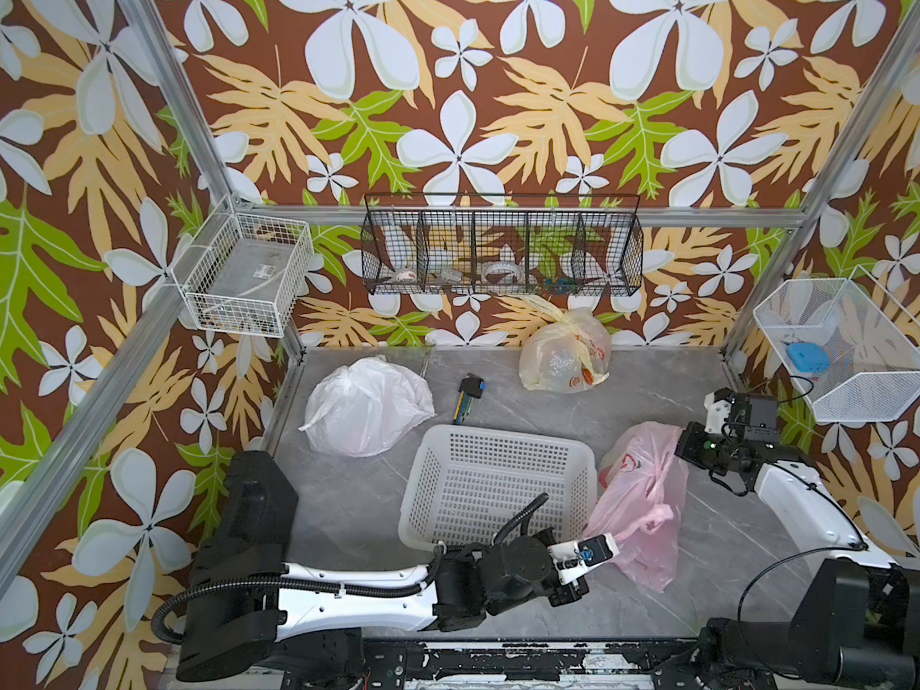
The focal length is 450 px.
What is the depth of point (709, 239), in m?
1.010
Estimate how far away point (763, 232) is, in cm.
100.3
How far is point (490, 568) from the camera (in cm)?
53.1
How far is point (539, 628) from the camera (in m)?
0.803
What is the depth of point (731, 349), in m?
1.242
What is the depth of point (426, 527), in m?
0.894
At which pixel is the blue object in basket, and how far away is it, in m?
(808, 356), 0.847 m
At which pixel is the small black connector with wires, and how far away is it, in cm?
(471, 388), 112.4 cm
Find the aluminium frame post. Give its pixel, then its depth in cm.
(779, 272), 104.8 cm
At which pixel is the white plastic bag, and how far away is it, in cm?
(389, 403), 96.6 cm
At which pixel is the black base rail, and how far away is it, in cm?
(666, 667), 74.1 cm
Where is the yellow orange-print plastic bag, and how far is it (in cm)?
(569, 354), 106.8 cm
